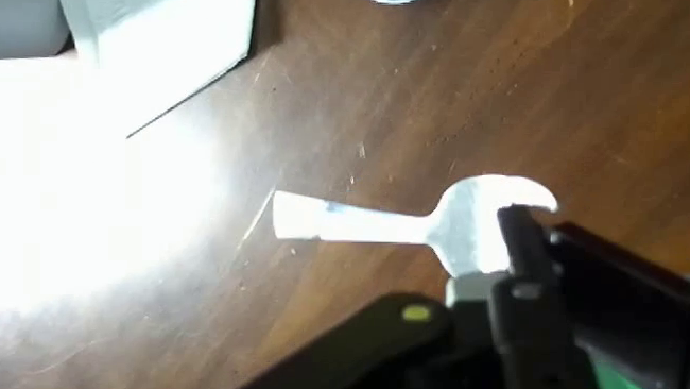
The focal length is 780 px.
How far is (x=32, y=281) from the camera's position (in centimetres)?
67.0

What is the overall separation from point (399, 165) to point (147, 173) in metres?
0.21

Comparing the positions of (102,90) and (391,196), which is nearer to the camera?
(391,196)

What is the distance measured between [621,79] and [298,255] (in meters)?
0.23

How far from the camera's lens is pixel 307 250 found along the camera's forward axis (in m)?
0.48

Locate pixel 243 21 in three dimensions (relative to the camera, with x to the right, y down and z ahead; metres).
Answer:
(-0.063, -0.108, 0.491)

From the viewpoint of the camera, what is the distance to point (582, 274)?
0.14 meters

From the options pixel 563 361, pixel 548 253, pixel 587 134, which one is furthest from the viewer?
pixel 587 134

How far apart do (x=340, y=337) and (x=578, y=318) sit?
0.159 feet

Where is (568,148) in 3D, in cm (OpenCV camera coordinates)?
(11.0, -2.3, 37.4)

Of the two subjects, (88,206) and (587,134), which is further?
(88,206)

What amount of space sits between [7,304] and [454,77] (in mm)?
477

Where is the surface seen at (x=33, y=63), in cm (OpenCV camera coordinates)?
(-24.3, -10.3, 62.9)

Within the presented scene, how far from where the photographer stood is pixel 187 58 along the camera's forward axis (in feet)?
1.72

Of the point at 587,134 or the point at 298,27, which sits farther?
the point at 298,27

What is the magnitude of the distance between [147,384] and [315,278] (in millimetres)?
193

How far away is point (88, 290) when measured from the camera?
2.049 feet

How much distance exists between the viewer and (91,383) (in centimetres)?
63.8

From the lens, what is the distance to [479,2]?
39.5 centimetres

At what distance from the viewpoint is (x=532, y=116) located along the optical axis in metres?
0.38

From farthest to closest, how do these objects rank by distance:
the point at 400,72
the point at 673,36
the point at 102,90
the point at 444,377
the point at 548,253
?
the point at 102,90 > the point at 400,72 > the point at 673,36 > the point at 548,253 > the point at 444,377

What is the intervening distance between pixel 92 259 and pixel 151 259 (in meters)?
0.07

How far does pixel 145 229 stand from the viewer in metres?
0.57
